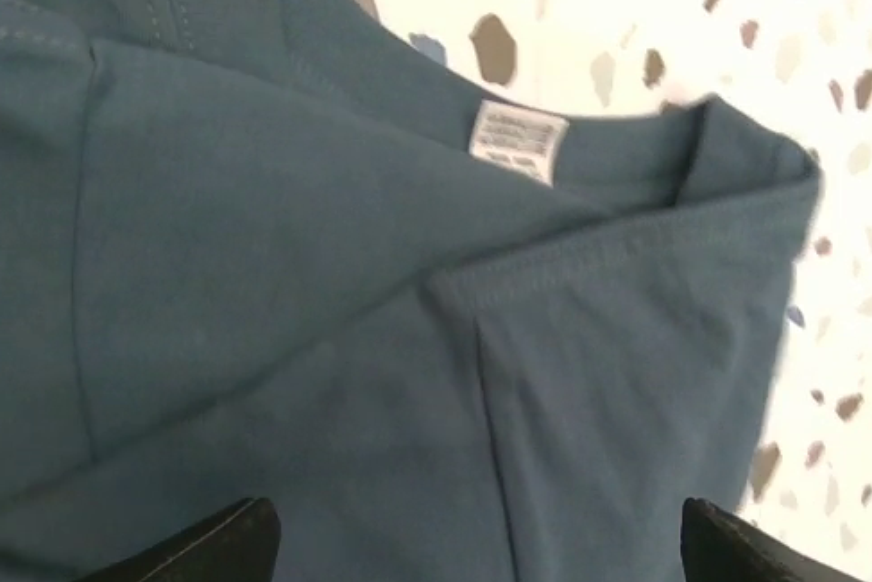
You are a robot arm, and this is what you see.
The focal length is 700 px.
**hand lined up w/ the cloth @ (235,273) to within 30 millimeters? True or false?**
false

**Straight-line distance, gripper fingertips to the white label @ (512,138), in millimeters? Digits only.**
114

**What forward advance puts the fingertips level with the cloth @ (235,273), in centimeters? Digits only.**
5.5

